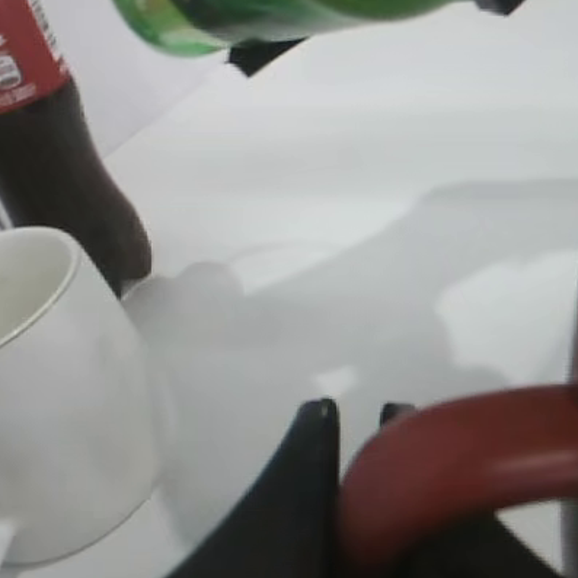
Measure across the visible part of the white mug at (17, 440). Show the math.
Physical size: about 12.0 cm
Opposite edges: (17, 230), (17, 562)
Size in the image = 562 - 230 = 332 px
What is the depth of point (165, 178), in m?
0.498
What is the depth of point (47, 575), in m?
0.249
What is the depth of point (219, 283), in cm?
37.5
